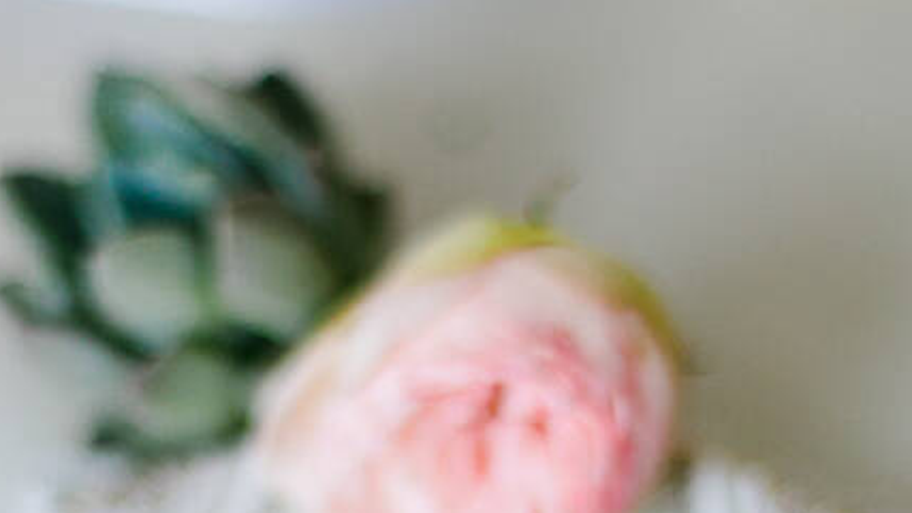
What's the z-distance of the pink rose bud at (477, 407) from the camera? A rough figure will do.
Looks like 45 cm.

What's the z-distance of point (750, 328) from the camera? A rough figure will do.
Looks like 53 cm.

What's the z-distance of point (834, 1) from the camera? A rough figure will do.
Looks like 59 cm.

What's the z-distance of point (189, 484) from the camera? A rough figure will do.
Looks like 48 cm.

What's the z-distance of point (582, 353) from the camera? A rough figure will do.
Looks like 45 cm.

